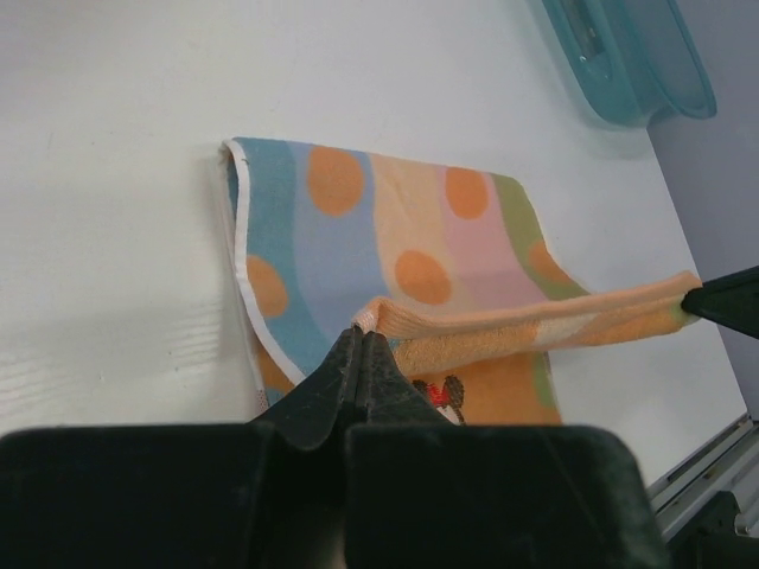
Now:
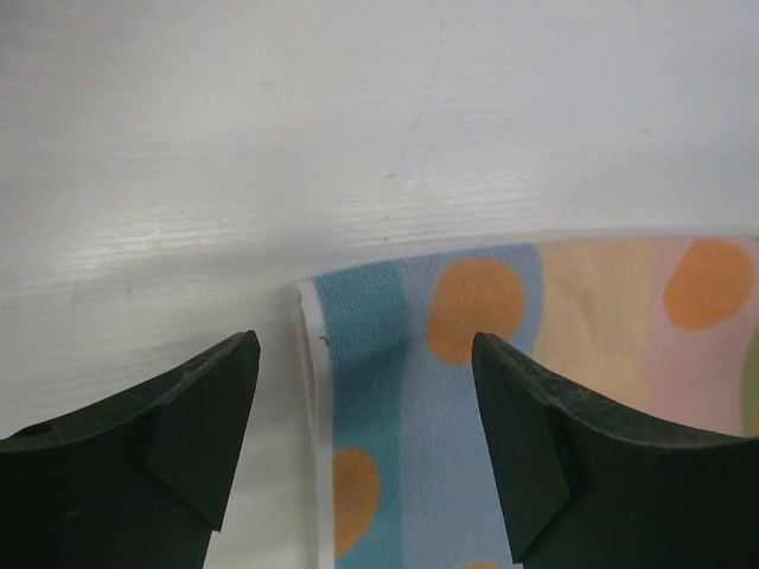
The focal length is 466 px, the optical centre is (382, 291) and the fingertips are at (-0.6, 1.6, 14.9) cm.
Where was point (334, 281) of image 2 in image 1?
[248, 140]
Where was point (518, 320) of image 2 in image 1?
[360, 187]
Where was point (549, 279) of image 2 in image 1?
[376, 170]
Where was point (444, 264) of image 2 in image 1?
[314, 147]
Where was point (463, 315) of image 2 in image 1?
[327, 175]
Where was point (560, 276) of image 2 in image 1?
[382, 171]
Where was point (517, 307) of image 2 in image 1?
[359, 179]
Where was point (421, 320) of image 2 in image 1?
[302, 170]
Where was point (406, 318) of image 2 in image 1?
[293, 166]
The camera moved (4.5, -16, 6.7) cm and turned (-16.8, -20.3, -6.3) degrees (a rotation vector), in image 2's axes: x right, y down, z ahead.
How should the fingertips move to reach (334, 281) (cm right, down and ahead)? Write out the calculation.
In image 1: (248, 140)
Lens distortion: small
Without the rotation = (248, 140) rotated by (16.8, 20.3, 6.3) degrees = (438, -31)
Disparity in y = -31 - 281 = -312 px
Pixels from centre = -31 - 291 = -322 px
Depth = (focal length * move down - pixels from centre * move ahead) / disparity = (466 * (-16) - (-322) * 6.7) / (-312) = (-7456 - (-2157.4)) / (-312) = -5298.6 / (-312) = 17.0 cm
Right of the camera = (x - centre x) * depth / focal length = (334 - 382) * 17.0 / 466 = -1.8 cm
Down from the camera = (y - centre y) * depth / focal length = (281 - 291) * 17.0 / 466 = -0.4 cm
Offset = (right, down, depth) - fingertips = (-1.8, -0.4, 17.0) - (-0.6, 1.6, 14.9) = (-1.2, -2.0, 2.1) cm
Would closing now pinch that exact spot? no
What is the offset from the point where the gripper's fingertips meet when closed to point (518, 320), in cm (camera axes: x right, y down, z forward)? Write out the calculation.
In image 1: (360, 187)
Lens distortion: small
Without the rotation = (360, 187) rotated by (16.8, 20.3, 6.3) degrees = (562, 24)
Disparity in y = 24 - 320 = -296 px
Pixels from centre = 24 - 291 = -267 px
Depth = (focal length * move down - pixels from centre * move ahead) / disparity = (466 * (-16) - (-267) * 6.7) / (-296) = (-7456 - (-1788.9)) / (-296) = -5667.1 / (-296) = 19.1 cm
Right of the camera = (x - centre x) * depth / focal length = (518 - 382) * 19.1 / 466 = 5.6 cm
Down from the camera = (y - centre y) * depth / focal length = (320 - 291) * 19.1 / 466 = 1.2 cm
Offset = (right, down, depth) - fingertips = (5.6, 1.2, 19.1) - (-0.6, 1.6, 14.9) = (6.2, -0.4, 4.2) cm
Would closing now pinch that exact spot? no
